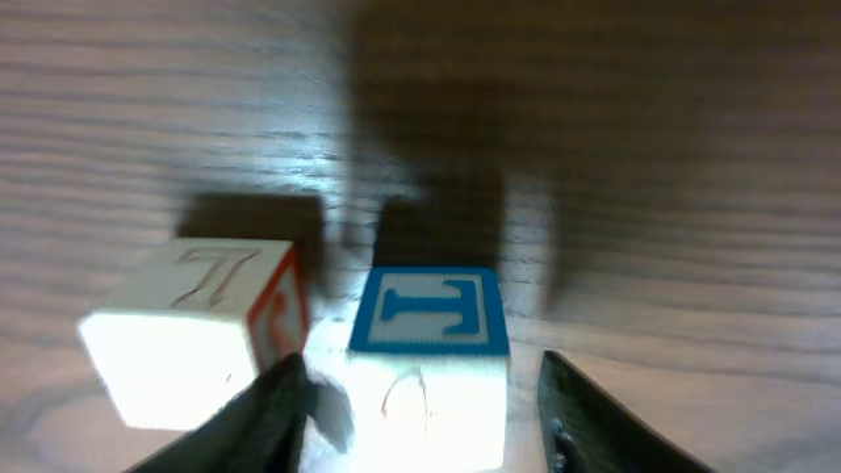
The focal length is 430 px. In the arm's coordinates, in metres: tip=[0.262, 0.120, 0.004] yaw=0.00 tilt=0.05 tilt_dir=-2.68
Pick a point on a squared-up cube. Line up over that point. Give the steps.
Squared-up cube: at (193, 327)
Where the gripper would land: (415, 391)
Gap right in the picture: about -0.041 m
Gap up in the picture: about 0.023 m
Picture right, in the arm's axes = (cos(yaw), sin(yaw)) = (cos(0.00), sin(0.00)) = (1.000, 0.000)
Picture up, in the arm's axes = (-sin(yaw), cos(yaw)) = (0.000, 1.000)
Move = gap right * picture right + gap up * picture up = -0.041 * (1.000, 0.000) + 0.023 * (0.000, 1.000) = (-0.041, 0.023) m
Target = tip + move = (0.262, 0.120) + (-0.041, 0.023) = (0.221, 0.143) m
Length of the move = sqrt((-0.041)^2 + 0.023^2) = 0.047 m
Lined up before moving (within 0.02 m)? 0.047 >= 0.02, so no
